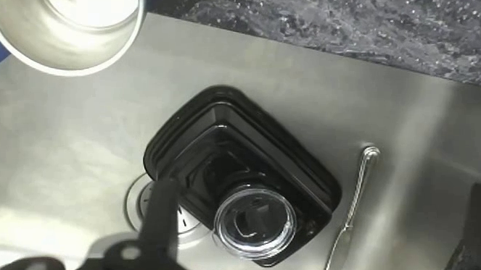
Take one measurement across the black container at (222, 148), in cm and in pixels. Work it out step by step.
Actual size ≈ 13.6 cm
Edges: (200, 221), (285, 130)
Apparent size = √((285 − 200)² + (221 − 130)²) = 125 px
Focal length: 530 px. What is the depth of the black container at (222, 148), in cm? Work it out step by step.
Distance = focal length × actual size / apparent size = 530 × 13.6 / 125 = 57.7 cm
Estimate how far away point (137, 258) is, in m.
0.113
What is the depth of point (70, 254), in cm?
67.5
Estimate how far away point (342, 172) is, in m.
0.613
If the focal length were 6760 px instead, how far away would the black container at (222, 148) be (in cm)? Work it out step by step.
Distance = focal length × actual size / apparent size = 6760 × 13.6 / 125 = 735.5 cm
